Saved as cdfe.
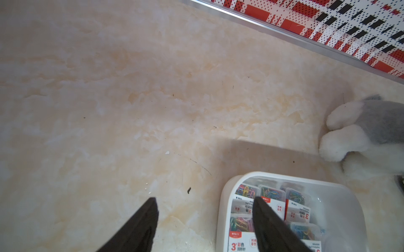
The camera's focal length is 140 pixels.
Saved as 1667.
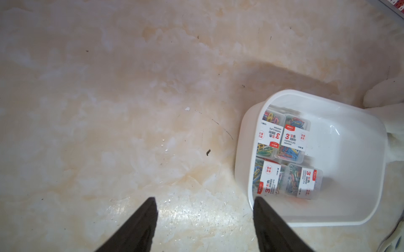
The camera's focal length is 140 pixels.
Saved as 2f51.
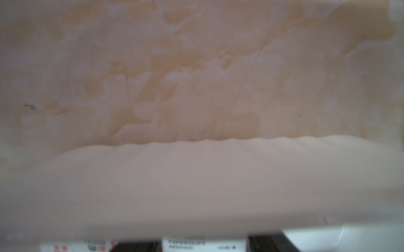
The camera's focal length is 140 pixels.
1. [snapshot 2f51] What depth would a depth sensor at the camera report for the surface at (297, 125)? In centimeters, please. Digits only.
9.5
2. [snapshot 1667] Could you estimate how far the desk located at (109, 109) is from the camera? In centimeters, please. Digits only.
18.6
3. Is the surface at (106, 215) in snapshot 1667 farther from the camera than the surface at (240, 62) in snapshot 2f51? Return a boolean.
true
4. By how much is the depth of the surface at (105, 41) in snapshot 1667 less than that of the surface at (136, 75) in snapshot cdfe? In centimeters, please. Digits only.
8.1
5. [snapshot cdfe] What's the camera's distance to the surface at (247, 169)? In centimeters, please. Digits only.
27.2
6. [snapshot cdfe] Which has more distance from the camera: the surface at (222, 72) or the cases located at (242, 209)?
surface at (222, 72)
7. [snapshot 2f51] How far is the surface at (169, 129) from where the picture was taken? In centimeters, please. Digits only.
9.3
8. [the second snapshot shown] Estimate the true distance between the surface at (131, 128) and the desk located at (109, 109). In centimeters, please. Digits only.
3.6
